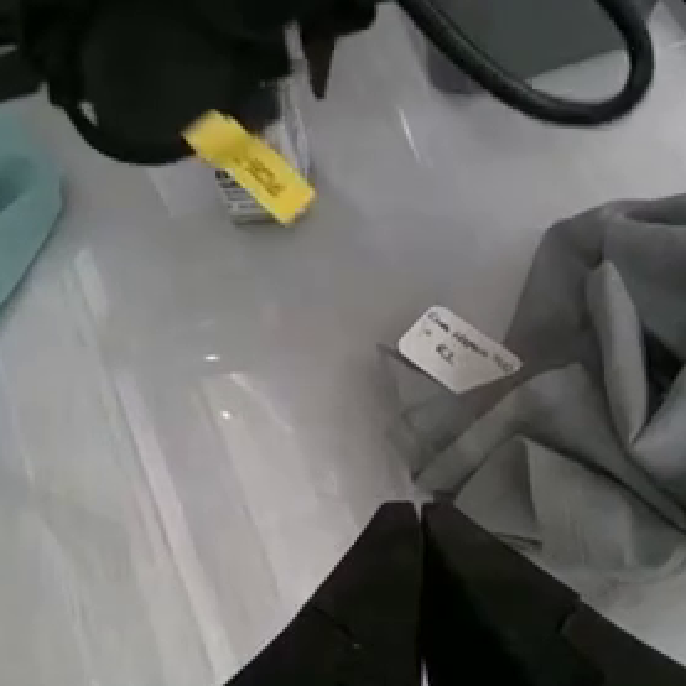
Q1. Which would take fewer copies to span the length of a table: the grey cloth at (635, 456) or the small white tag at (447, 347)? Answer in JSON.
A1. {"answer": "the grey cloth"}

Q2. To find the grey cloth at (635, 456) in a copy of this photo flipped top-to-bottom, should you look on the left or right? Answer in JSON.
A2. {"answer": "right"}

